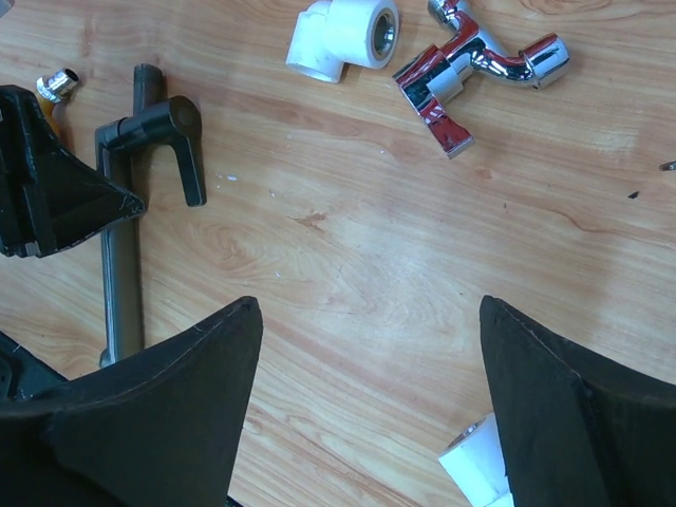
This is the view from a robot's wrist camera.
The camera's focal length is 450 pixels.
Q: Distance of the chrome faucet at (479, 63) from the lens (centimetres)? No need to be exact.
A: 23 centimetres
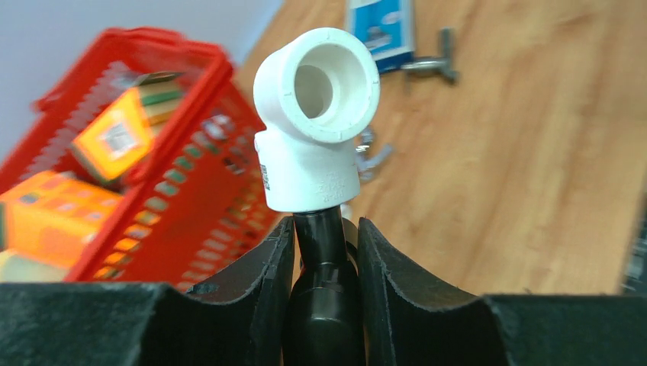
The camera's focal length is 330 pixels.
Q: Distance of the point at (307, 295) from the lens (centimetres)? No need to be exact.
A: 11 centimetres
